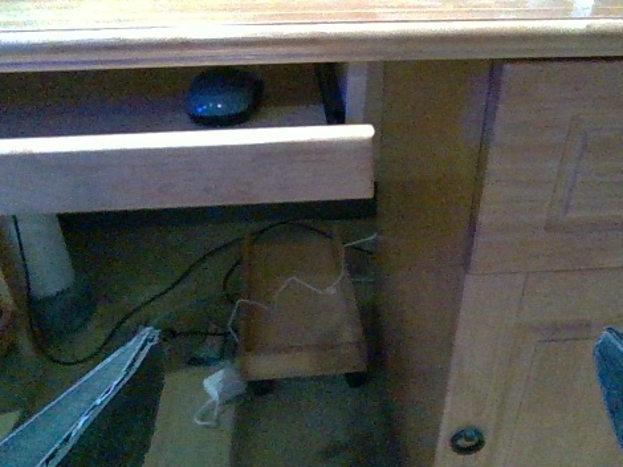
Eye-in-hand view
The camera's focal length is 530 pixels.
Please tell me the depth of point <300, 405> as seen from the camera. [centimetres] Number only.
105.8
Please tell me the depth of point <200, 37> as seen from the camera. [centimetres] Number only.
35.4
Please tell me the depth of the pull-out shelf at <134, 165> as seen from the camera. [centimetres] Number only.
32.3
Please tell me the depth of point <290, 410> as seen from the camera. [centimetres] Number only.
105.0
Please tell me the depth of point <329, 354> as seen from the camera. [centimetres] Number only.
104.5
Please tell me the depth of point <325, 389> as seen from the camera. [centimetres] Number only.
108.8
